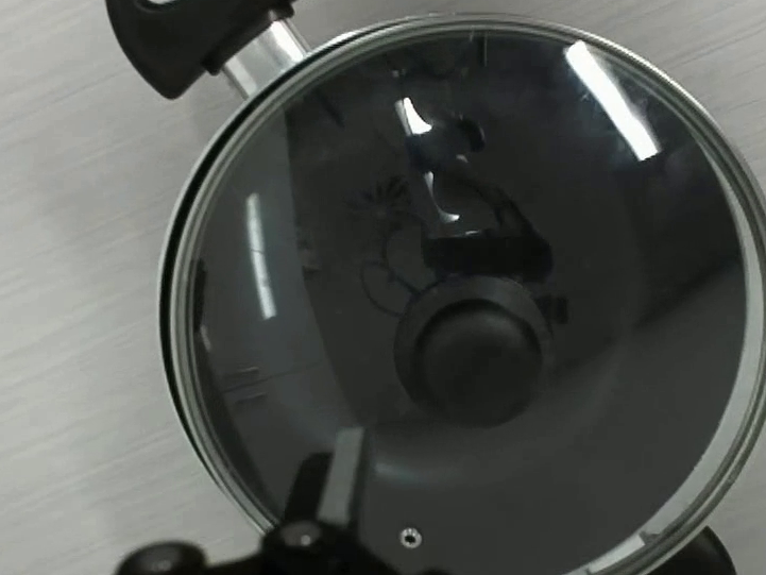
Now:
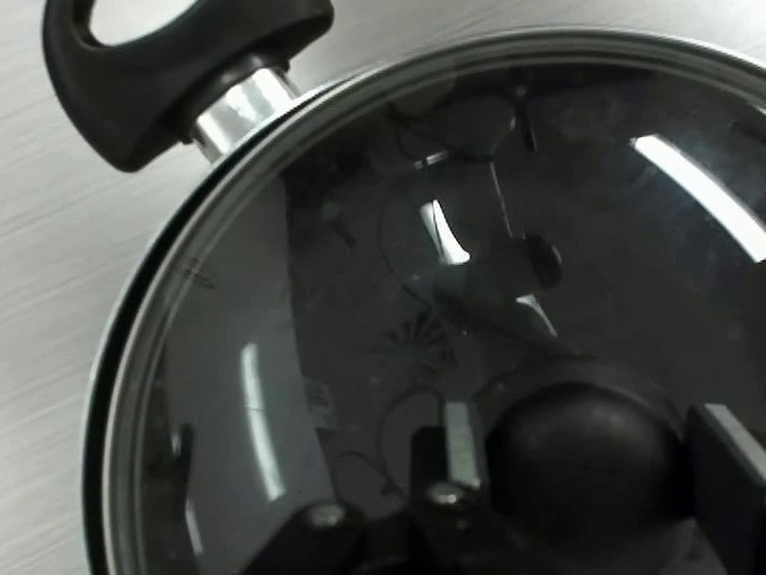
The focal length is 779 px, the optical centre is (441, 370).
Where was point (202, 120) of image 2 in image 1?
[230, 62]
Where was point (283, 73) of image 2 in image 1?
[289, 21]
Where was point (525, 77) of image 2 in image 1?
[477, 37]
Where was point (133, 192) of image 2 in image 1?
hidden
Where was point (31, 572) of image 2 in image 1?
[107, 363]
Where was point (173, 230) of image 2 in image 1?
[214, 151]
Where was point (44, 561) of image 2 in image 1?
[115, 356]
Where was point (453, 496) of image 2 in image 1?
on the gripper
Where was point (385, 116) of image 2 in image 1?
[369, 63]
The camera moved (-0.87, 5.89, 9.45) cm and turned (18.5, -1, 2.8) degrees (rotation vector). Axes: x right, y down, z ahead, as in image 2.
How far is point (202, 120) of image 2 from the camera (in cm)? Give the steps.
In image 1: (230, 62)
Lens distortion: small
Without the rotation = (230, 62) rotated by (-18.5, 1, -2.8) degrees = (250, 338)
Shift in y = 338 - 120 = 218 px
Pixels from centre = 338 - 370 = -32 px
Depth = (focal length * move down - pixels from centre * move ahead) / shift = (779 * 5.89 - (-32) * 9.45) / 218 = (4588.31 - (-302.4)) / 218 = 4890.71 / 218 = 22.4 cm
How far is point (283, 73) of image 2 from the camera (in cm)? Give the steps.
In image 1: (289, 21)
Lens distortion: small
Without the rotation = (289, 21) rotated by (-18.5, 1, -2.8) degrees = (305, 300)
Shift in y = 300 - 73 = 227 px
Pixels from centre = 300 - 370 = -70 px
Depth = (focal length * move down - pixels from centre * move ahead) / shift = (779 * 5.89 - (-70) * 9.45) / 227 = (4588.31 - (-661.5)) / 227 = 5249.81 / 227 = 23.1 cm
